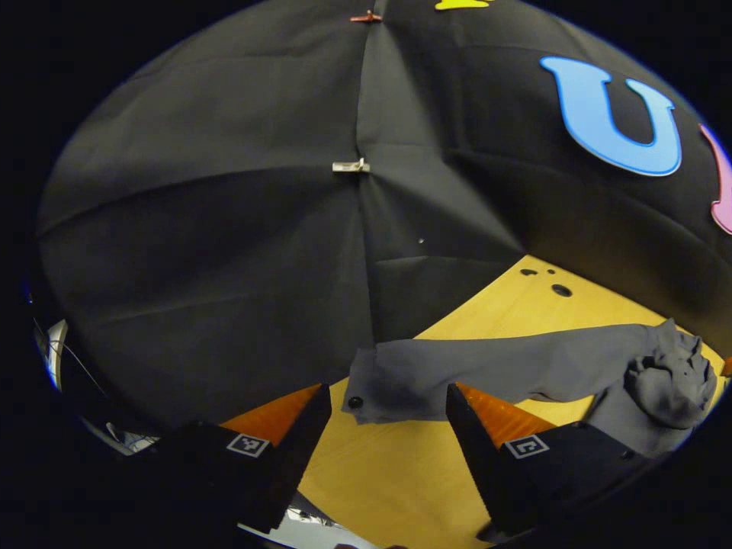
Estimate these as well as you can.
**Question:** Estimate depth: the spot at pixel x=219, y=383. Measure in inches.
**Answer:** 18.8in

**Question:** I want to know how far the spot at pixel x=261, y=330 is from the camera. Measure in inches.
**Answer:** 20.5in

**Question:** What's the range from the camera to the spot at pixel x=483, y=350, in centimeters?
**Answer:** 29.1cm

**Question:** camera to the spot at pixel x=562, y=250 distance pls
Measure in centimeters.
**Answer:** 45.8cm

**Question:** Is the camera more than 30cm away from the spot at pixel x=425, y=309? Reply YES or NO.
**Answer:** YES

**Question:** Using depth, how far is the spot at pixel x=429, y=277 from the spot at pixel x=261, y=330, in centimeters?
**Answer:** 46.0cm

